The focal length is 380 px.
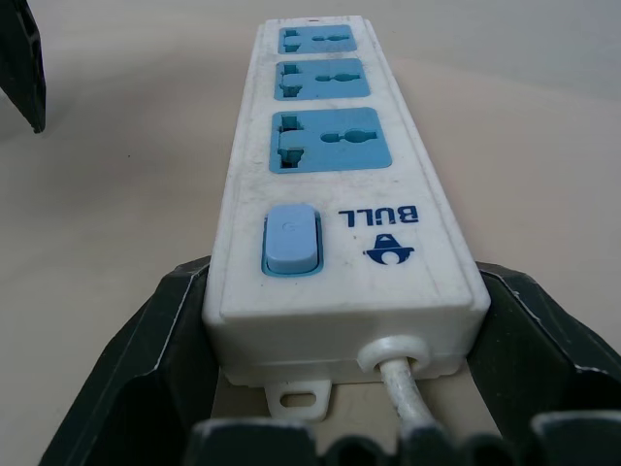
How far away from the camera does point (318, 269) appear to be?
7.6cm

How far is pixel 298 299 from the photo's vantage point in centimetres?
7.1

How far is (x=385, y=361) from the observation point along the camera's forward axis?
0.08 m

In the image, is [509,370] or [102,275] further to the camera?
[102,275]

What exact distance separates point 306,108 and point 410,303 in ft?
0.26

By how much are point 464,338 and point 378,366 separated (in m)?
0.02

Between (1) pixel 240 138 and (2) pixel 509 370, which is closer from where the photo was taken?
(2) pixel 509 370

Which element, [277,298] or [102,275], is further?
[102,275]

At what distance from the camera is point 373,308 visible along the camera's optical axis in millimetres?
71

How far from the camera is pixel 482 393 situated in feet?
0.25

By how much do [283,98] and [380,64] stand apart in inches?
1.76

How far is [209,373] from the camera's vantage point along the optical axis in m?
0.07

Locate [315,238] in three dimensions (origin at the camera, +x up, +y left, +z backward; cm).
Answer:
(-0.1, -0.2, -7.8)

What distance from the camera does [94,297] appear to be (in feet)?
0.35

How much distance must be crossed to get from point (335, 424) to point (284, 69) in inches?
4.84

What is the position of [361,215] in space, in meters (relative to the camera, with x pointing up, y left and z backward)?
(0.004, -0.013, -0.087)

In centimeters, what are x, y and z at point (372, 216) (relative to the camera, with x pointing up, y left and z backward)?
(0.3, -1.5, -8.6)

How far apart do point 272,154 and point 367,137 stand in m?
0.03

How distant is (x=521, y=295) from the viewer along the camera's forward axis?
6.9 cm

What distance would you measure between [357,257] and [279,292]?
0.058 feet

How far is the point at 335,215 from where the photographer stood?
0.285ft
